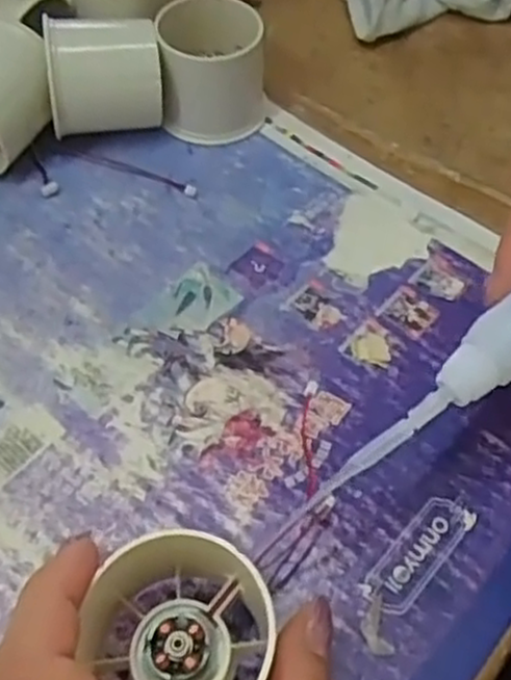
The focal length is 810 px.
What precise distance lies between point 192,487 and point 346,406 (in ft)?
0.215

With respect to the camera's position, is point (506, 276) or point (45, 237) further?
point (45, 237)

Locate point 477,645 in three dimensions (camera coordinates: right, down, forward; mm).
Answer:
(70, 96, 261)

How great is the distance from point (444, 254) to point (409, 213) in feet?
0.098

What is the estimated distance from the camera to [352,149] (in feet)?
1.304

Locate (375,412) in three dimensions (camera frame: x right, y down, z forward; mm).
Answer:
(45, 27, 305)

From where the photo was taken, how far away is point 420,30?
0.452 meters

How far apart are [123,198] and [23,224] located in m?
0.045

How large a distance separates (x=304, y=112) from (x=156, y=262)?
0.124 metres

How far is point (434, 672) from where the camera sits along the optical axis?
25.6 cm

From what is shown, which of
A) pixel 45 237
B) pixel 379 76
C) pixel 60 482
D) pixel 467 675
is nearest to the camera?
pixel 467 675

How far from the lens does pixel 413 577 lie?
272 mm

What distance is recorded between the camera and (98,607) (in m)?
0.241

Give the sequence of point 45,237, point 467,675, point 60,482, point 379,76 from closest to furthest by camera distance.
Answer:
point 467,675 → point 60,482 → point 45,237 → point 379,76

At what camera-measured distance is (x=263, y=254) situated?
353mm

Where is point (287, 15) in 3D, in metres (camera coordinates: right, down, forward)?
(0.019, -0.194, 0.466)

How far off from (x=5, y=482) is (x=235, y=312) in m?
0.109

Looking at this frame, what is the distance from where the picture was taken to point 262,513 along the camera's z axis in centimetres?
28.4

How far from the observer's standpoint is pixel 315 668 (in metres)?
0.222

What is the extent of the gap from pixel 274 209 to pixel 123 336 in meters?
0.095

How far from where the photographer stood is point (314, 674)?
22.1cm

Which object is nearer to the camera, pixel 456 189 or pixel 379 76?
pixel 456 189

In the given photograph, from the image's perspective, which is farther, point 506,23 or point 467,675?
point 506,23
